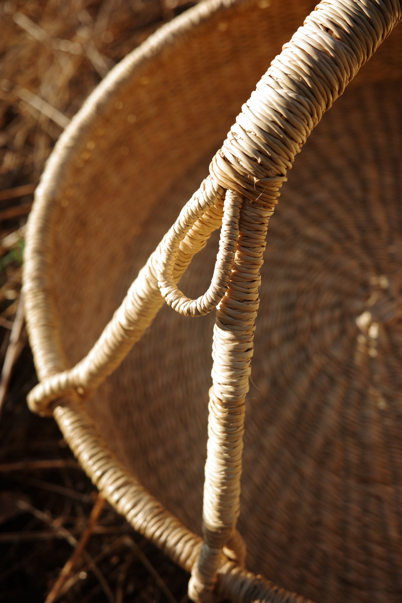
The distance between the lens and the wrapped rope handle at (220, 263) is twenty-five centimetres.
The real-world width of the wrapped rope handle at (220, 263) is close to three centimetres.
